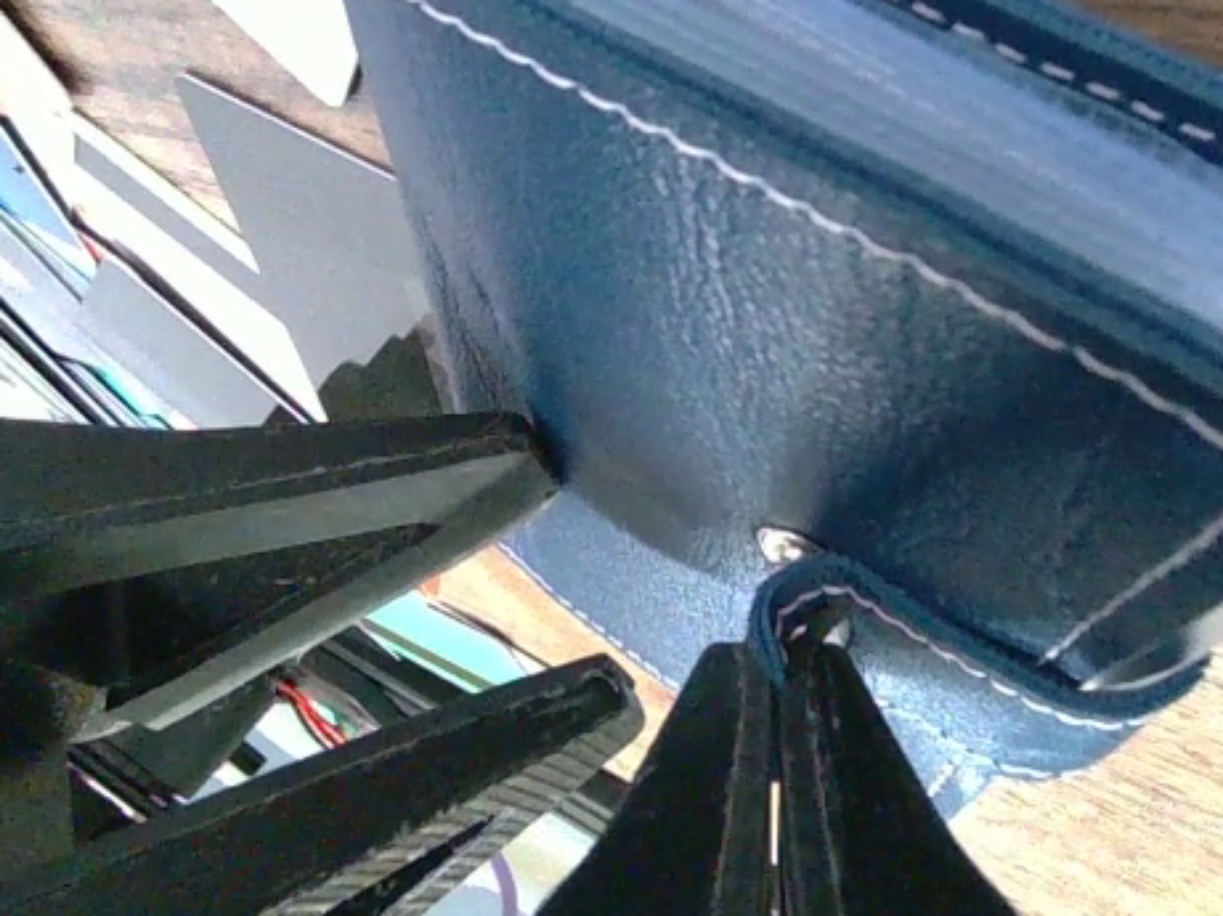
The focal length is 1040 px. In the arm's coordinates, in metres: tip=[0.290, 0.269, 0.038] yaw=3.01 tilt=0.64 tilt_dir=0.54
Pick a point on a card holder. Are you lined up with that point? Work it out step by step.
Card holder: at (850, 248)
Spot straight below the gripper: (905, 487)
Error right in the picture ≈ 0.001 m
Error up in the picture ≈ 0.052 m
Picture right, in the arm's axes = (cos(yaw), sin(yaw)) = (cos(3.01), sin(3.01)) = (-0.991, 0.131)
Picture up, in the arm's axes = (-sin(yaw), cos(yaw)) = (-0.131, -0.991)
Move = error right × picture right + error up × picture up = 0.001 × (-0.991, 0.131) + 0.052 × (-0.131, -0.991) = (-0.008, -0.051) m
Goal = tip + move = (0.290, 0.269) + (-0.008, -0.051) = (0.282, 0.218) m
Distance to move = √((-0.008)² + (-0.051)²) = 0.052 m
Lined up (within 0.02 m)? 0.052 ≥ 0.02, so no
